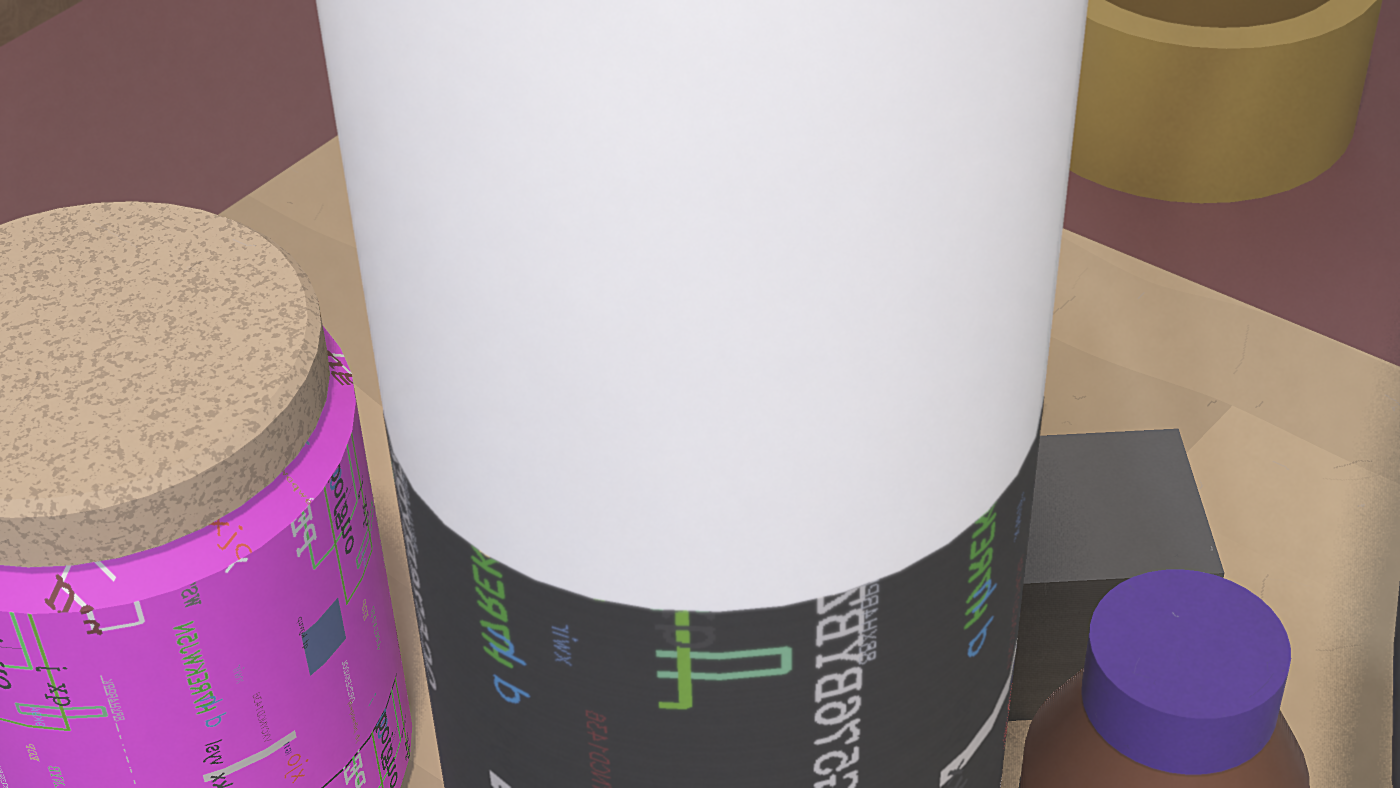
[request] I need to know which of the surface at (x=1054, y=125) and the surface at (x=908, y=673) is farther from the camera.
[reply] surface at (x=908, y=673)
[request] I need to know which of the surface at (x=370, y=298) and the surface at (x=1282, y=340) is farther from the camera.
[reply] surface at (x=1282, y=340)
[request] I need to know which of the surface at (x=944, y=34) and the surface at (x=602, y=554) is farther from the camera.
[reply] surface at (x=602, y=554)
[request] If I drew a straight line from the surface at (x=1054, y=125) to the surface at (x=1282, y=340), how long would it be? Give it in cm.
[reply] 30.8
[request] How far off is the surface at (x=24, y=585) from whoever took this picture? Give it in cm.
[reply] 34.2
